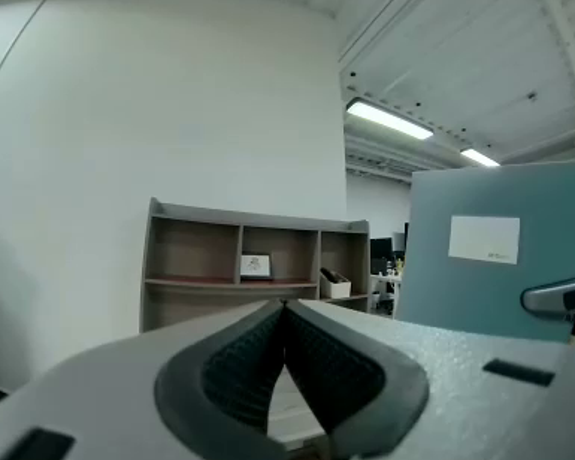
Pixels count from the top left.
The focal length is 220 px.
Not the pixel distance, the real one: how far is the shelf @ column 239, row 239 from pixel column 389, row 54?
202.2 cm
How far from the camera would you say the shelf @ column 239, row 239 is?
74.2 cm
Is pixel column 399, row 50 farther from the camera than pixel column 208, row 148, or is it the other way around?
pixel column 399, row 50
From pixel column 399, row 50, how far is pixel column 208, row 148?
187.1 cm
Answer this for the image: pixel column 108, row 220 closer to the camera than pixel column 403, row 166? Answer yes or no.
yes
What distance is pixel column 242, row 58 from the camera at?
90.4 cm
